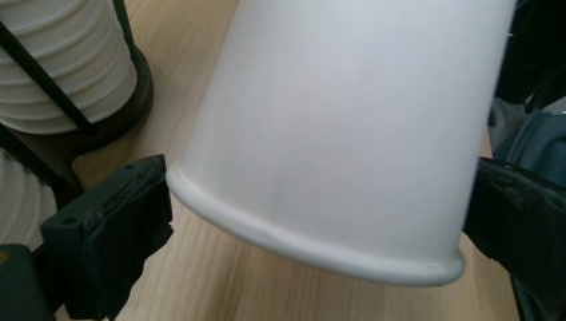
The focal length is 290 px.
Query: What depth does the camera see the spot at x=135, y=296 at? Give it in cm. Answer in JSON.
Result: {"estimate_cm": 15.5}
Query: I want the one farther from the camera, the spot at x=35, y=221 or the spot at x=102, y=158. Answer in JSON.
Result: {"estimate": "spot at x=102, y=158"}
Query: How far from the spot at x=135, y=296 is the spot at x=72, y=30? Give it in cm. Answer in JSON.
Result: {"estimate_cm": 13.7}
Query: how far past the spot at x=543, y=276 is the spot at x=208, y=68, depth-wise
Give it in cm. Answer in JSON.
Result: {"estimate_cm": 17.7}
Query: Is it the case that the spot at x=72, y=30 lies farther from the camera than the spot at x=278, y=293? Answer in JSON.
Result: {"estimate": false}
